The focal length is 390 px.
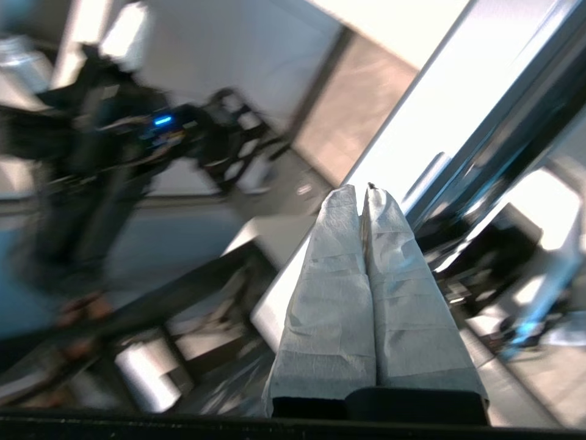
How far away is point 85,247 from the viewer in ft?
1.920

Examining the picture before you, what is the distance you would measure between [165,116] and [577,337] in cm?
113.4

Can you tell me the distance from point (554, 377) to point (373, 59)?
3.556ft

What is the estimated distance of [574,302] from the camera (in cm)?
100.2

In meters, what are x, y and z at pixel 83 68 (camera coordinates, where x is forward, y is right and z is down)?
(0.435, -0.222, -0.161)

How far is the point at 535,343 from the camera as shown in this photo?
0.952 metres

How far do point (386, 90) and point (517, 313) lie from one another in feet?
2.470

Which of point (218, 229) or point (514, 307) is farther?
point (218, 229)

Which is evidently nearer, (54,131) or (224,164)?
(54,131)

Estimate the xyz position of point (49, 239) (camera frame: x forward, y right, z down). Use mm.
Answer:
(537, -319, 26)

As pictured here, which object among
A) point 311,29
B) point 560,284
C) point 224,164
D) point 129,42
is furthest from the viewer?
point 311,29

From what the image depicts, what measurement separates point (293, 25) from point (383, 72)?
0.333 meters

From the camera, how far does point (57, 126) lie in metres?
0.448

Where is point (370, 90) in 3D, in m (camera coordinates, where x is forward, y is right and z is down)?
(1.268, 0.253, -0.421)

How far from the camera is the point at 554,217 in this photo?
2.714ft

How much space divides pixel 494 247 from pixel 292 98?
76.2 cm

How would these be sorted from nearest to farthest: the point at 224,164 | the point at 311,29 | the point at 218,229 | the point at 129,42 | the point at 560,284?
1. the point at 129,42
2. the point at 224,164
3. the point at 560,284
4. the point at 311,29
5. the point at 218,229

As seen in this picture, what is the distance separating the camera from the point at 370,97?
1.271 metres

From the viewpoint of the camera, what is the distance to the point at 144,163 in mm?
520

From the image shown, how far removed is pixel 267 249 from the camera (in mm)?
323

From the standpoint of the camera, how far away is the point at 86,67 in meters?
0.435

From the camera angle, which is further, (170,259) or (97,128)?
(170,259)

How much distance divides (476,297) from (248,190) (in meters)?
0.662
